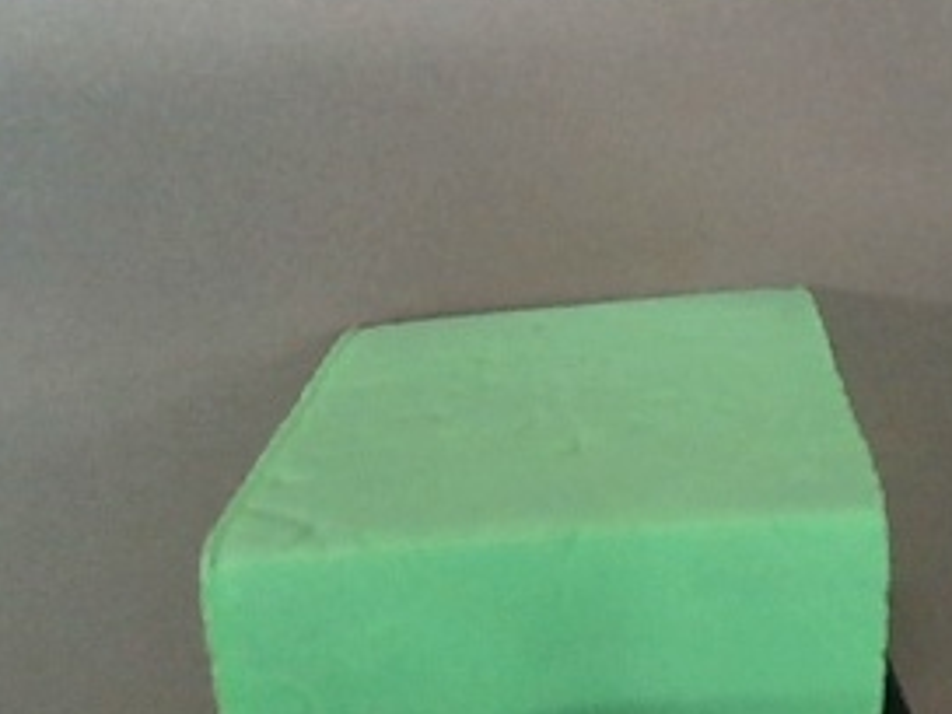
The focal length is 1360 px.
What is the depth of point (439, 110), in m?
0.163
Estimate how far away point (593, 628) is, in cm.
11.5
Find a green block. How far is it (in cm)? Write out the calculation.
Pixel: (547, 561)
Endpoints: (215, 679), (880, 679)
Size in the image = 880 - 215 = 665 px
Actual size: about 5.8 cm
Depth = focal length * actual size / size in the image = 1360 * 5.8 / 665 = 11.9 cm
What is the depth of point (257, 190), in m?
0.166
